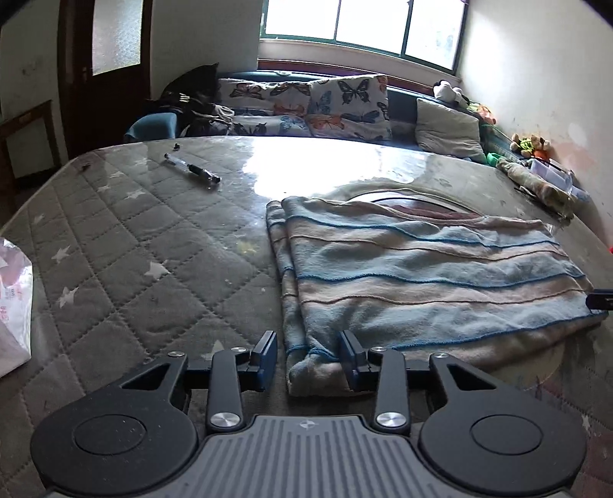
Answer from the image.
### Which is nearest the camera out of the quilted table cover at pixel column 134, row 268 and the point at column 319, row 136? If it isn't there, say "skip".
the quilted table cover at pixel column 134, row 268

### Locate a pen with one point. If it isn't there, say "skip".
column 192, row 169

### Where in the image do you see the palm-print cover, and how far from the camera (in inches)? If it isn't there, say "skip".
skip

